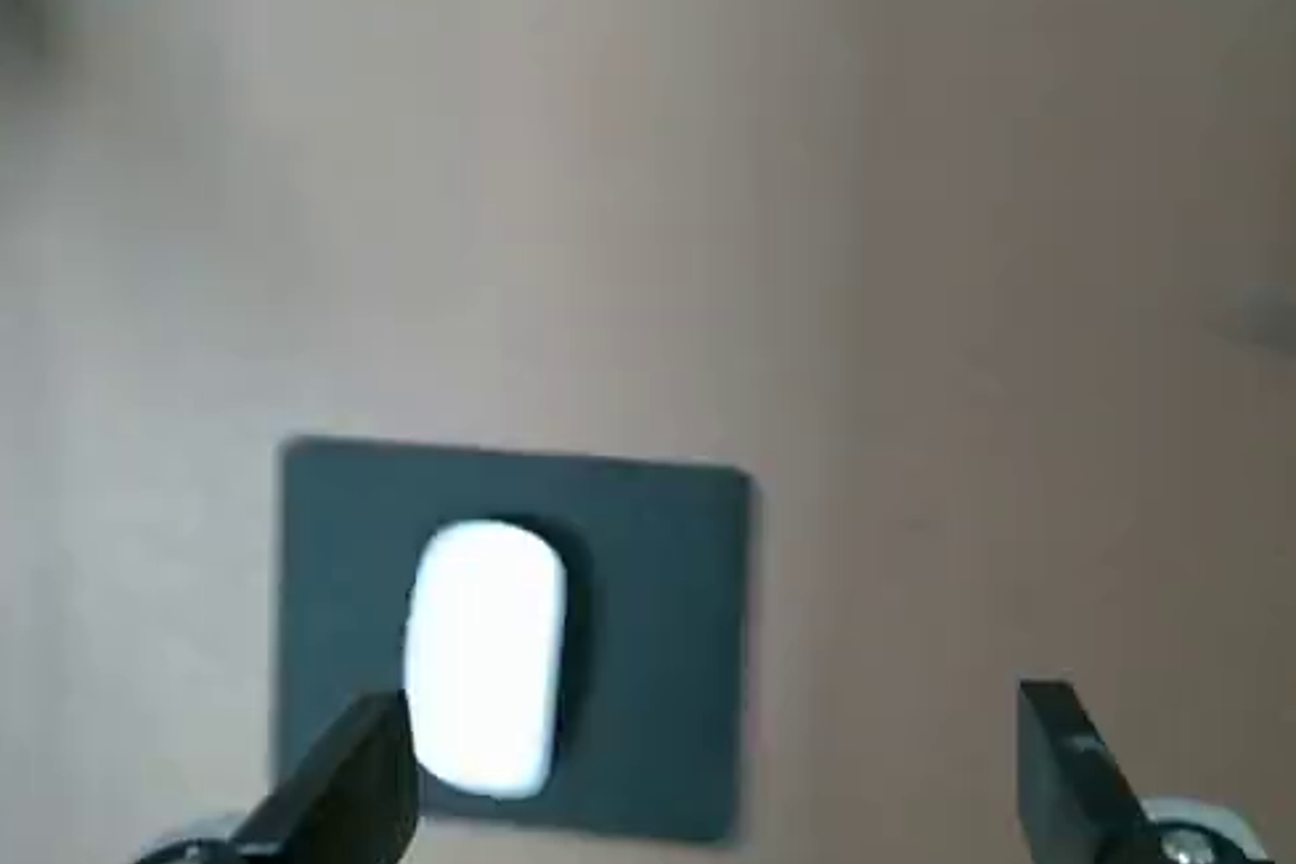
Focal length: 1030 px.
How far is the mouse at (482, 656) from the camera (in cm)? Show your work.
Physical span ~ 11.5 cm
Opposite edges: (470, 794), (494, 520)
Span in the image = sqrt((494 - 470)**2 + (794 - 520)**2) = 275 px
Distance = focal length * physical span / span in the image = 1030 * 11.5 / 275 = 43.1 cm
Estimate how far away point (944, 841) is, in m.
0.43
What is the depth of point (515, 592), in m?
0.42
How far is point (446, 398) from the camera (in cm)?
43.5
